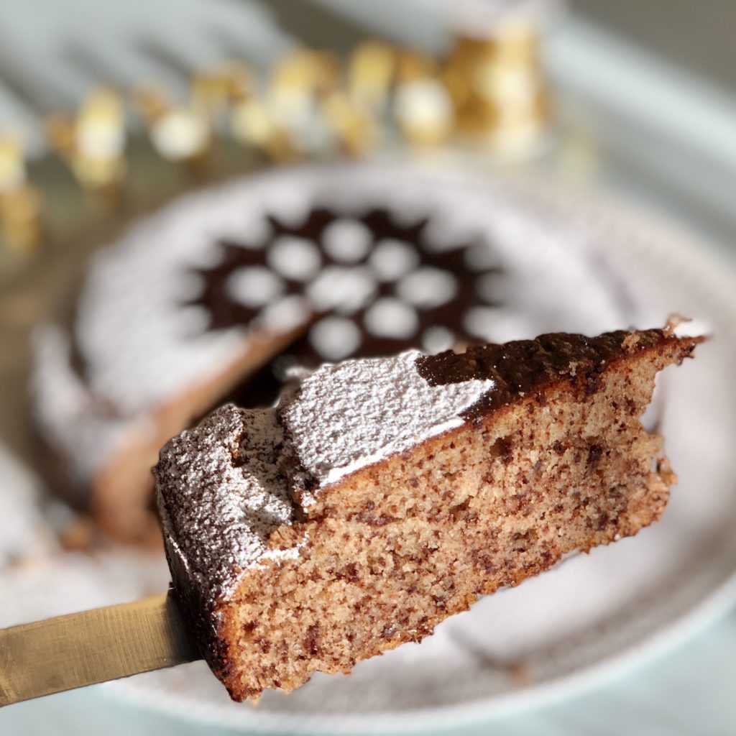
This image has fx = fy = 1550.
**I want to know how far the blurred gold ornament at column 497, row 83 is from the slice of cake at column 405, row 494. Answer in inches. Digits only.**
16

**What distance is the round cake at column 292, row 305 from the camera at, in inches? Digits only.**
23

**Could you figure out which of the surface at column 26, row 33 and the surface at column 484, row 294 is farther away?**
surface at column 26, row 33

**What distance separates the blurred gold ornament at column 497, row 83 from the camera, in inches? Digits only.**
28

**Estimate depth: the slice of cake at column 405, row 494. Answer in inches. Digits only.**
13

**Which is nearer to the camera, would you say: the surface at column 560, row 95 or the surface at column 719, row 519?**
surface at column 719, row 519

**How far is the surface at column 560, row 95 from the surface at column 26, row 33, in inches? Digits only.**
11

